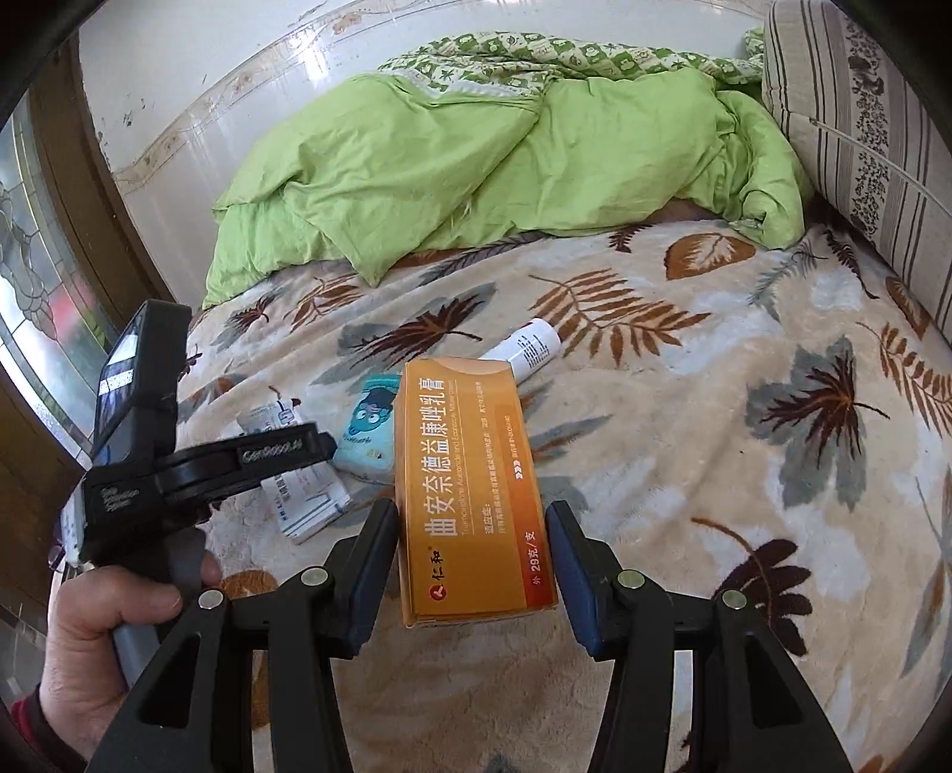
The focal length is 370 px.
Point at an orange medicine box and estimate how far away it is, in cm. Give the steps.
Location: (470, 488)
Endpoints: (395, 494), (536, 480)
Apparent size = √((536 - 395)² + (494 - 480)²) = 142 px
Physical size ≈ 4.7 cm
Distance from the camera = focal length × physical size / apparent size = 370 × 4.7 / 142 = 12.2 cm
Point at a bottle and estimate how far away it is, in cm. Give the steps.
Location: (530, 348)
Endpoints: (510, 334), (538, 370)
Apparent size = √((538 - 510)² + (370 - 334)²) = 46 px
Physical size ≈ 2.9 cm
Distance from the camera = focal length × physical size / apparent size = 370 × 2.9 / 46 = 23.3 cm
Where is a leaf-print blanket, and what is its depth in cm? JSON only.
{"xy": [744, 476], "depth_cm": 15.6}
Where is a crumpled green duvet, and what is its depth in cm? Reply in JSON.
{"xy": [506, 161], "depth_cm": 40.7}
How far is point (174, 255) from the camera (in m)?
0.803
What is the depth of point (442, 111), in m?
0.390
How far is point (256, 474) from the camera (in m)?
0.135
